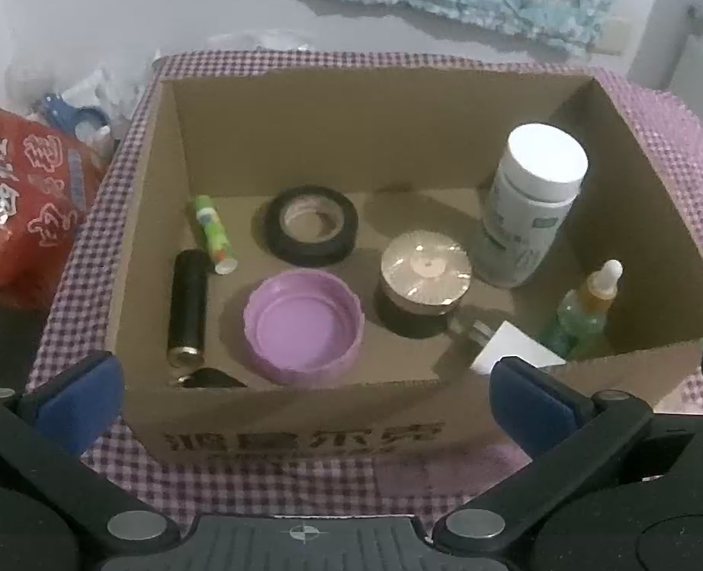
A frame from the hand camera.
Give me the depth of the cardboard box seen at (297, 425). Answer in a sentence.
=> I'd estimate 252 mm.
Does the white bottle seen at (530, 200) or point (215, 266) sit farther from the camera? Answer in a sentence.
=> Point (215, 266) is the more distant one.
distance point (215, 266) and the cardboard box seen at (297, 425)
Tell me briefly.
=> 154 mm or so.
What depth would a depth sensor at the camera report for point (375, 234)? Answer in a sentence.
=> I'd say 406 mm.
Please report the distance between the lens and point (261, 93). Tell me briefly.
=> 346 mm.
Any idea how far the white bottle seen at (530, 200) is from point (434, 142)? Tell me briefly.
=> About 103 mm, straight-line.
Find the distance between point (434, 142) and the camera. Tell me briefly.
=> Maybe 394 mm.
